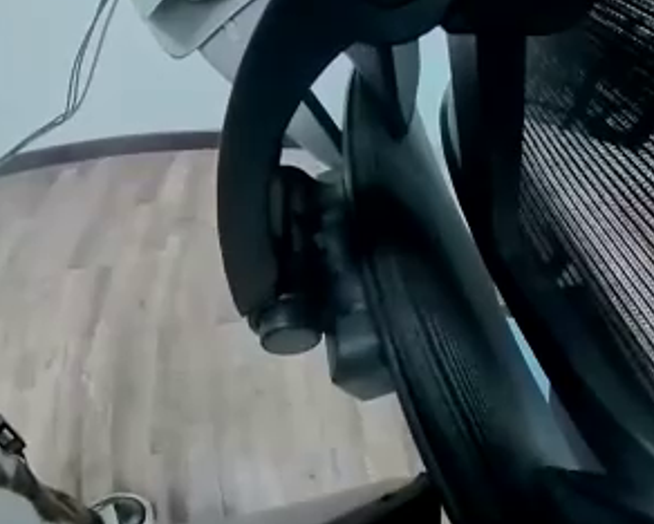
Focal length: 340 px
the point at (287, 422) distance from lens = 90.5 cm.
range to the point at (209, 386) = 97.7 cm.
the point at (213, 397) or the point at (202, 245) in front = The point at (213, 397).
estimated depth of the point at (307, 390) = 96.2 cm.
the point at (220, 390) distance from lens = 96.7 cm.
